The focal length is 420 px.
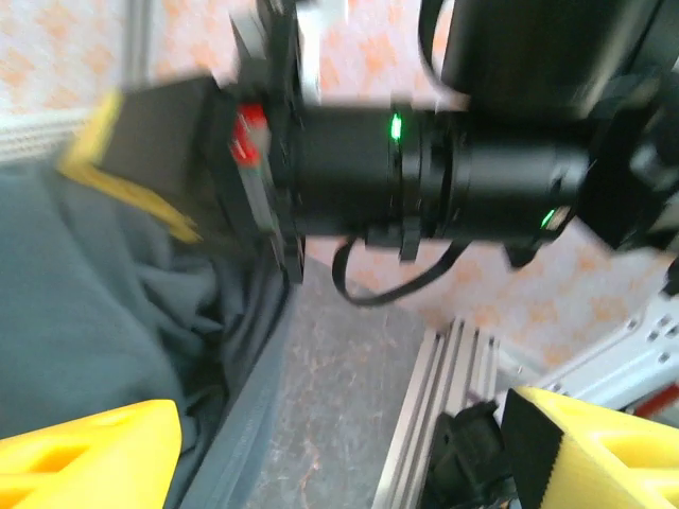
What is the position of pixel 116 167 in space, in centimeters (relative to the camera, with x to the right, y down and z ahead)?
(-7.6, -3.1, 14.4)

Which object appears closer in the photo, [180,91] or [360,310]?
[180,91]

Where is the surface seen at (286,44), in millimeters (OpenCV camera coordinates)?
(-15, -68, 133)

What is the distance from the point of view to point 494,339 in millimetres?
749

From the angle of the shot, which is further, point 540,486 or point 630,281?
point 630,281

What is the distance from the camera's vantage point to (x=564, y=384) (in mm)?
373

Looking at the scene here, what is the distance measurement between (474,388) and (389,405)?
0.531 feet

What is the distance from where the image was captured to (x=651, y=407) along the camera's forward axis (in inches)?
27.39

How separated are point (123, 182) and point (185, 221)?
0.025m

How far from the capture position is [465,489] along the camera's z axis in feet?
1.469

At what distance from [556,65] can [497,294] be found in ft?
2.119

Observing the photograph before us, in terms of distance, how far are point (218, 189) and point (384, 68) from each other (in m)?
0.553

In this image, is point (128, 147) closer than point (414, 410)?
Yes

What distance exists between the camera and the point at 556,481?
0.077m

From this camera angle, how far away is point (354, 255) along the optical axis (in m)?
0.781

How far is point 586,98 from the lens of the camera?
0.399 ft

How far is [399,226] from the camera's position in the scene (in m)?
0.156

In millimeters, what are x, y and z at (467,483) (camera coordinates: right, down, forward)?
(142, 244, 443)

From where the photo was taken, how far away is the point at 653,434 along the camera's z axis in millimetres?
71

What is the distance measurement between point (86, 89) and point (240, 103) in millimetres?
737

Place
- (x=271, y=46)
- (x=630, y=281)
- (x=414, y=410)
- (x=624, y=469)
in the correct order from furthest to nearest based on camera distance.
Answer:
(x=630, y=281)
(x=414, y=410)
(x=271, y=46)
(x=624, y=469)

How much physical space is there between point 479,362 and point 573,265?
0.700ft

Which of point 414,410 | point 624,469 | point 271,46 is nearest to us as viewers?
point 624,469
